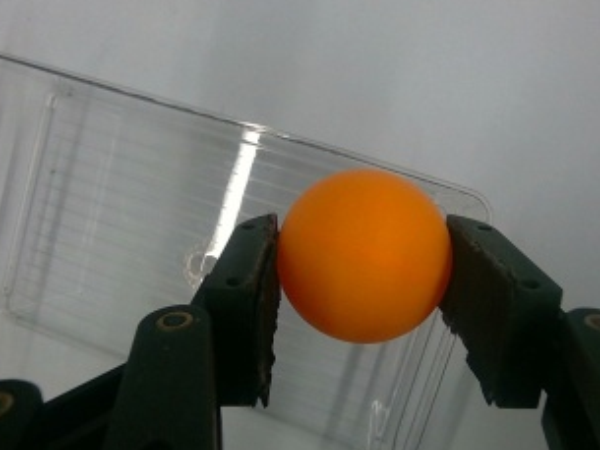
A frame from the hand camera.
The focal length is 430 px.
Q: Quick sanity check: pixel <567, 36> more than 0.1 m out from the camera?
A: yes
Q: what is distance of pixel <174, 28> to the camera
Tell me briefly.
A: Estimated at 0.247 m.
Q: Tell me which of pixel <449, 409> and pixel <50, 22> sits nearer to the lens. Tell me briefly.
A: Pixel <449, 409>, by the look of it.
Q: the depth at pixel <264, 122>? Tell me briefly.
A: Estimated at 0.239 m.
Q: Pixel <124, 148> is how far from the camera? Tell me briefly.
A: The depth is 0.257 m.
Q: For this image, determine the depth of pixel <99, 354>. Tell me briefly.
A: I'd estimate 0.271 m.
